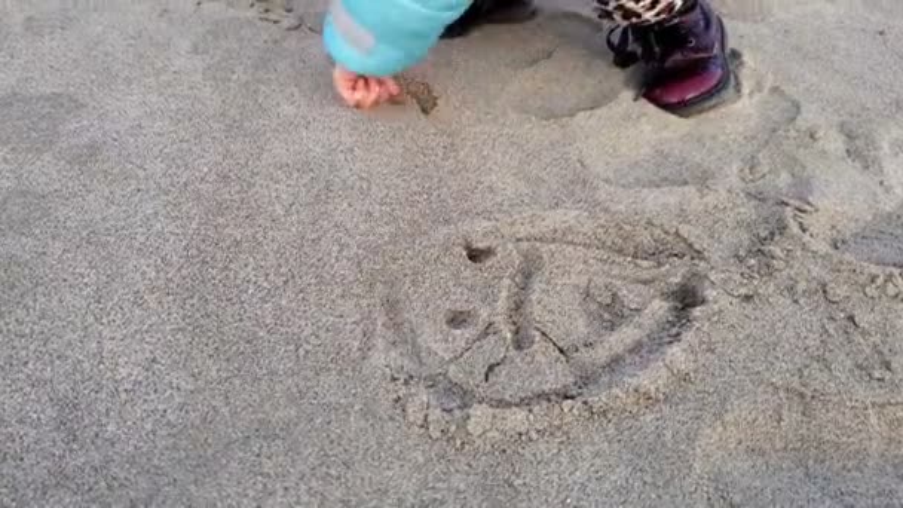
Q1. What distance separates the turquoise sleeve cuff at x=369, y=57 from the camera in centimeters? No need to be exact.
A1. Somewhere near 156 cm.

Q2. check: width of the turquoise sleeve cuff at x=369, y=57 < 5 cm? Write 1 for yes and 0 for no.
A2. 0

